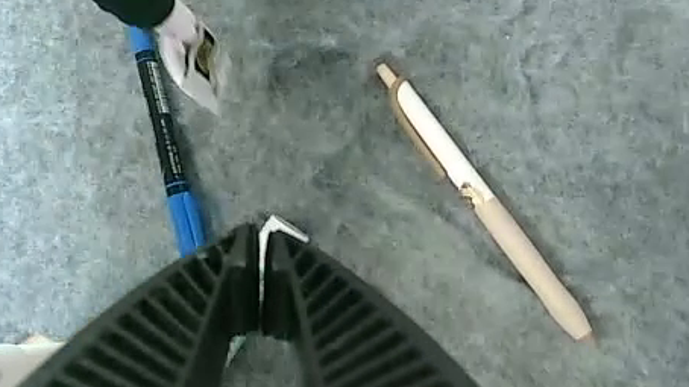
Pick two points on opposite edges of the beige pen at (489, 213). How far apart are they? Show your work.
Real span ≈ 14.2 cm
Endpoints: (376, 65), (586, 339)
Apparent span = √((586 − 376)² + (339 − 65)²) = 345 px
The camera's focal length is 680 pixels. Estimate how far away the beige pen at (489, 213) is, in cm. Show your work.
Distance = focal length × real span / apparent span = 680 × 14.2 / 345 = 28.0 cm
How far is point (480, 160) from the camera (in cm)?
29.3
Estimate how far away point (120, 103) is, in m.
0.34
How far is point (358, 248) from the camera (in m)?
0.30
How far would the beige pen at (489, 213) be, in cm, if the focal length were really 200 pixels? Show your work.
Distance = focal length × real span / apparent span = 200 × 14.2 / 345 = 8.2 cm
